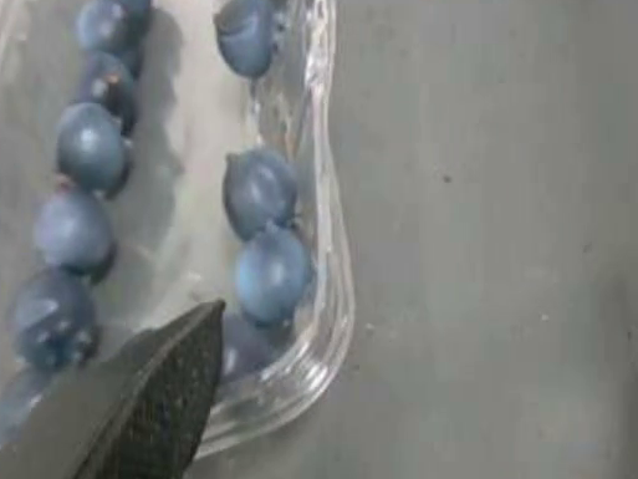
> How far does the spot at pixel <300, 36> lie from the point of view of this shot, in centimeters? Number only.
22.0
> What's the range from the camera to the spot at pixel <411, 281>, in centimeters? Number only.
16.4
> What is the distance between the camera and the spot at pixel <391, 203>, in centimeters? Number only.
17.8
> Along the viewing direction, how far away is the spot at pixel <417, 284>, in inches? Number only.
6.4
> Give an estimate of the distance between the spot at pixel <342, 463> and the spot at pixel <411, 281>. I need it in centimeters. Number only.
4.2
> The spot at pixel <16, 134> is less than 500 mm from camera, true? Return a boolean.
True
